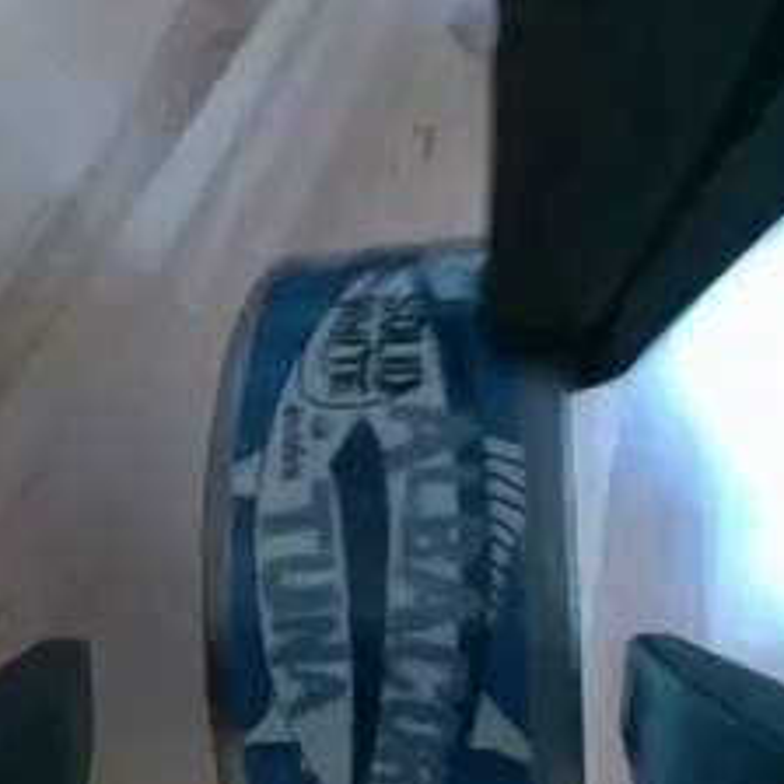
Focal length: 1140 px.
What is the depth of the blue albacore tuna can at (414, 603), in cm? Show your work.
Real size ≈ 3.3 cm
Edges: (207, 611), (570, 598)
Size in the image = √((570 - 207)² + (611 - 598)²) = 363 px
Distance from the camera = focal length · real size / size in the image = 1140 · 3.3 / 363 = 10.4 cm
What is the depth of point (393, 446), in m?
0.103
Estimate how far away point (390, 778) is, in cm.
10.2
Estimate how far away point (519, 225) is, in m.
0.104
